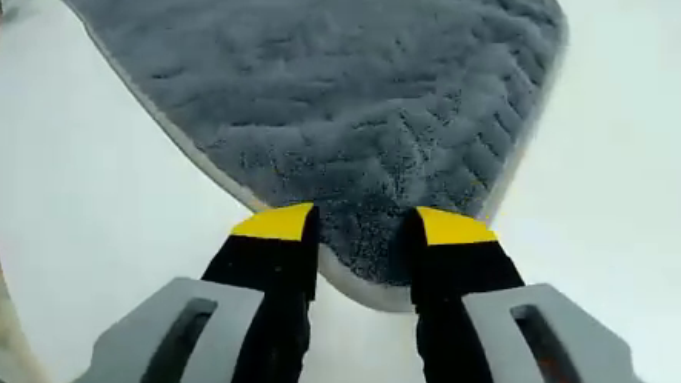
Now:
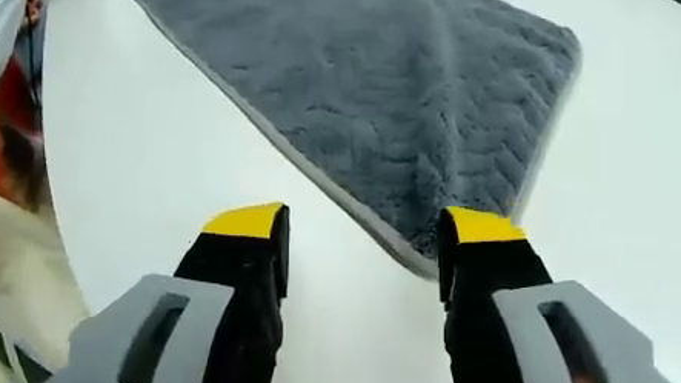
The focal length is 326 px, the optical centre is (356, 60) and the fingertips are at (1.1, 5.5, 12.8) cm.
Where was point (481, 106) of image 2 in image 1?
[458, 91]
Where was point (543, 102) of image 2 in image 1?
[529, 80]
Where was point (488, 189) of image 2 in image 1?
[450, 192]
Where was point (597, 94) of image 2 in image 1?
[585, 69]
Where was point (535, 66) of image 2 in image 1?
[519, 39]
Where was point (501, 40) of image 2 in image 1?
[479, 12]
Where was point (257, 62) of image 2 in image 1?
[201, 66]
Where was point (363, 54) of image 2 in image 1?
[313, 47]
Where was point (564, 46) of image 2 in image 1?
[549, 14]
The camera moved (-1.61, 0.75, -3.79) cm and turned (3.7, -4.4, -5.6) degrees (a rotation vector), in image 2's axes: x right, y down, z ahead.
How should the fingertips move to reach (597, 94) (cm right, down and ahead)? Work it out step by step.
Same point in image 1: (585, 69)
Lens distortion: too large to triangulate
Depth ~ 22.8 cm
Right of the camera ~ 21.1 cm
Down from the camera ~ 3.0 cm
From the fingertips = (right, down, depth) - fingertips = (21.1, 3.0, 22.8) - (1.1, 5.5, 12.8) = (20.0, -2.5, 10.0) cm
Would closing now pinch that exact spot? no
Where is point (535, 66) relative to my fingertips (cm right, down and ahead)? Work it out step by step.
Same point in image 1: (519, 39)
Lens distortion: too large to triangulate
Depth ~ 24.9 cm
Right of the camera ~ 15.3 cm
Down from the camera ~ 0.5 cm
From the fingertips = (right, down, depth) - fingertips = (15.3, 0.5, 24.9) - (1.1, 5.5, 12.8) = (14.2, -5.0, 12.1) cm
Would closing now pinch that exact spot? no
